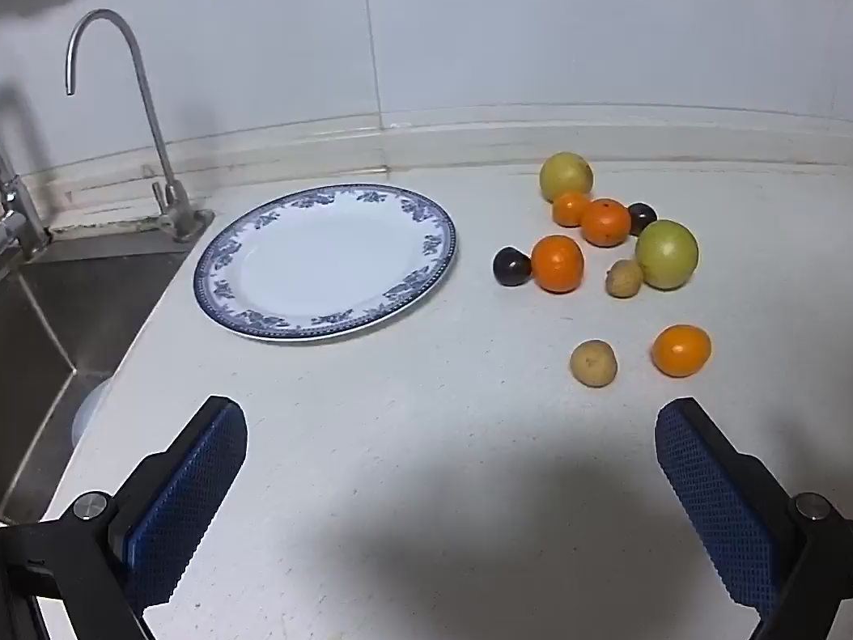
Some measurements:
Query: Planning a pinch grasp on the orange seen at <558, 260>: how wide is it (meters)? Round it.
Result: 0.04 m
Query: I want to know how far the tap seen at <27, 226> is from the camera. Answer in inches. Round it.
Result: 18 in
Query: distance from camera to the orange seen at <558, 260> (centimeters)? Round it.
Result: 33 cm
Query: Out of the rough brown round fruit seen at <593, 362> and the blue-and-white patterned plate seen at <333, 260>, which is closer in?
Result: The rough brown round fruit
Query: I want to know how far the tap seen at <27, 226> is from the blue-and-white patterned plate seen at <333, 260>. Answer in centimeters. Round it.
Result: 46 cm
